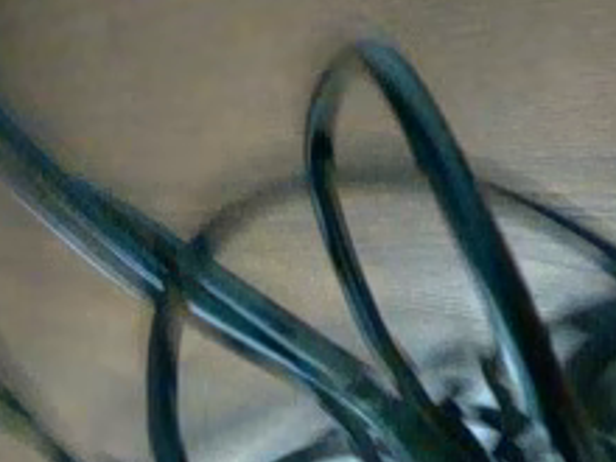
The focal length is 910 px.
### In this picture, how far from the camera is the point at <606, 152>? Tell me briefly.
Roughly 32.9 cm.

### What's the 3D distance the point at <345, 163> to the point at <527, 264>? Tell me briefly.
Straight line: 12.0 cm.

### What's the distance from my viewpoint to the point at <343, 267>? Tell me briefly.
Approximately 47.3 cm.

